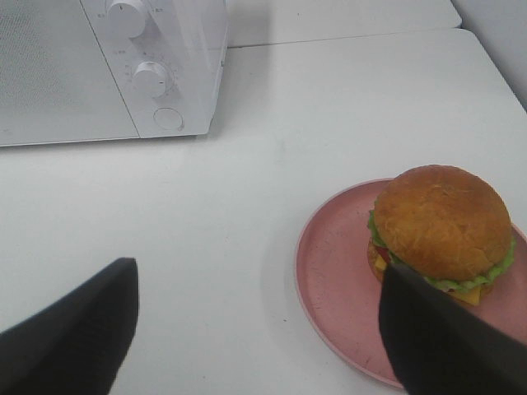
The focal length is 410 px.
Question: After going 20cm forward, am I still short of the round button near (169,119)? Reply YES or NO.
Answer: YES.

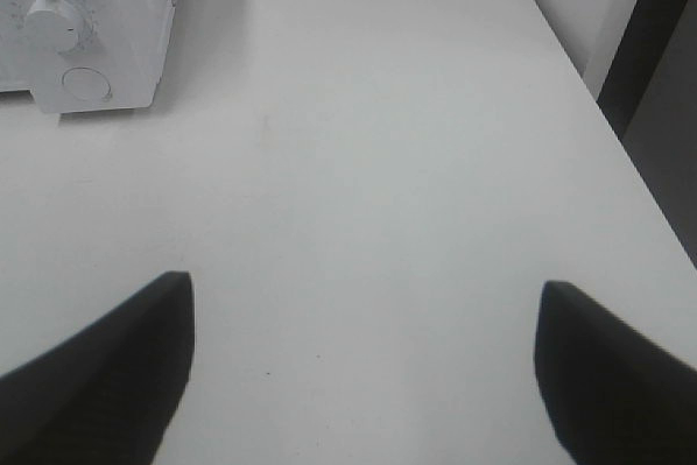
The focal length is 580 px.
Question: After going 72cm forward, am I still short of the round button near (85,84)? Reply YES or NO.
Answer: NO.

